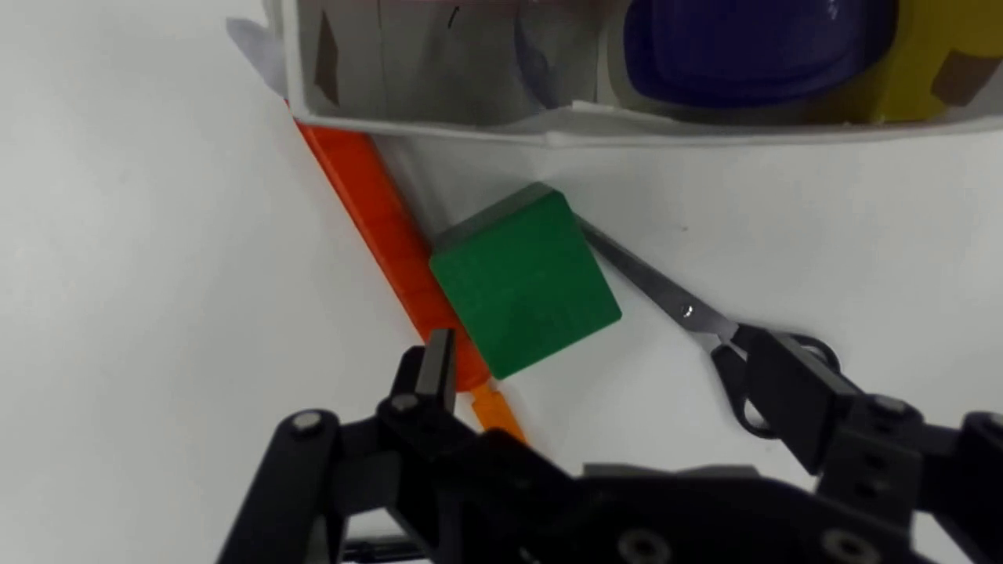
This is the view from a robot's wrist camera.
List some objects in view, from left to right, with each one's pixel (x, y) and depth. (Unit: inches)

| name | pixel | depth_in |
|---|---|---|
| orange plastic tool | [350, 161] | 7.9 |
| green block | [521, 276] | 7.0 |
| blue plastic container | [704, 53] | 6.2 |
| black scissors | [728, 342] | 9.3 |

